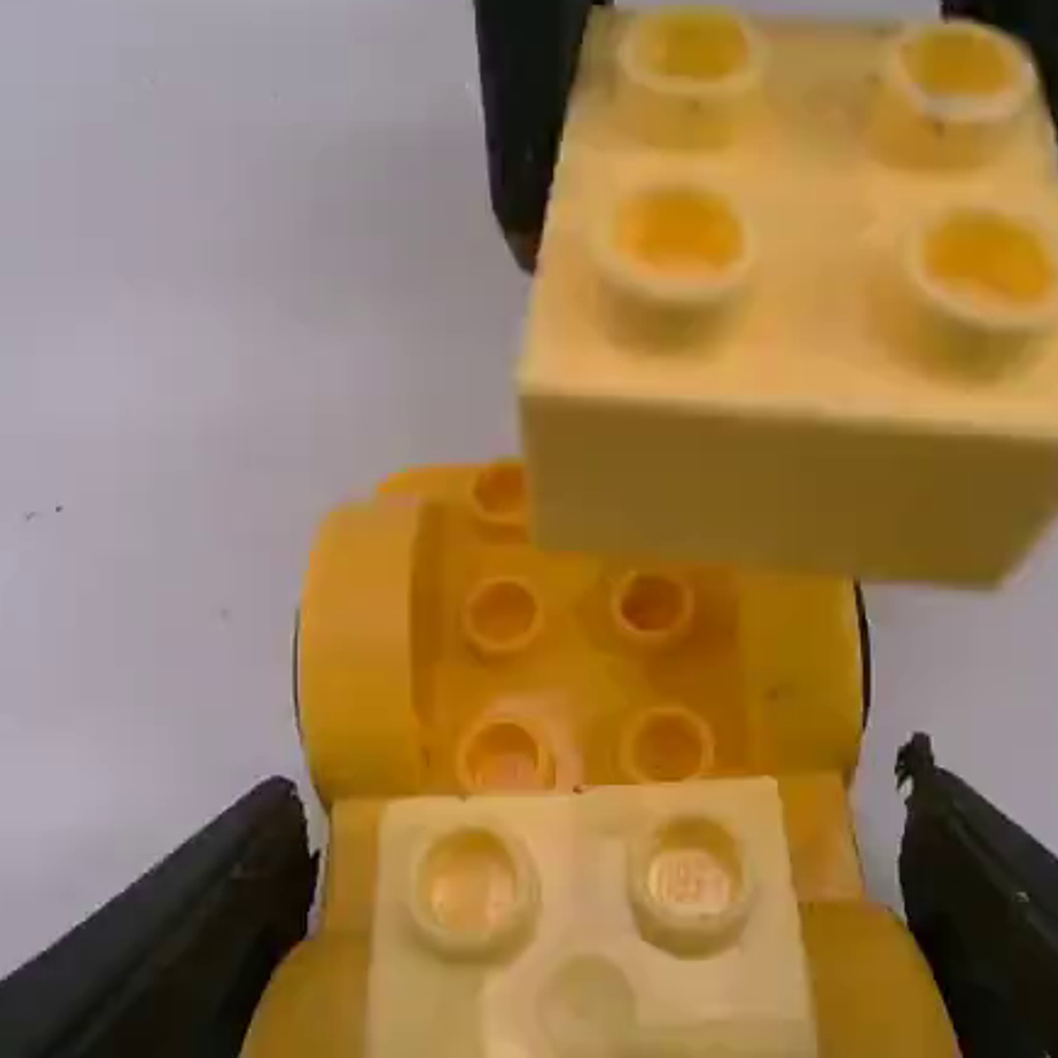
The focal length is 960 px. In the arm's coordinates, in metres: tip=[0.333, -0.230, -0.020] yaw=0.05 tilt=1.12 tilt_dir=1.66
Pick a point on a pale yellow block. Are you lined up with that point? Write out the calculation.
Pale yellow block: at (591, 934)
Spot straight below the gripper: (608, 827)
Gap right in the image ~ 0.000 m
Gap up in the image ~ -0.015 m
Image right, in the arm's axes = (cos(yaw), sin(yaw)) = (cos(0.05), sin(0.05)) = (0.999, 0.050)
Image up, in the arm's axes = (-sin(yaw), cos(yaw)) = (-0.050, 0.999)
Move = gap right * image right + gap up * image up = 0.000 * (0.999, 0.050) + (-0.015) * (-0.050, 0.999) = (0.001, -0.015) m
Target = tip + move = (0.333, -0.230) + (0.001, -0.015) = (0.334, -0.245) m
Length of the move = sqrt(0.001**2 + (-0.015)**2) = 0.015 m
Lined up (within 0.02 m)? 0.015 < 0.02, so yes
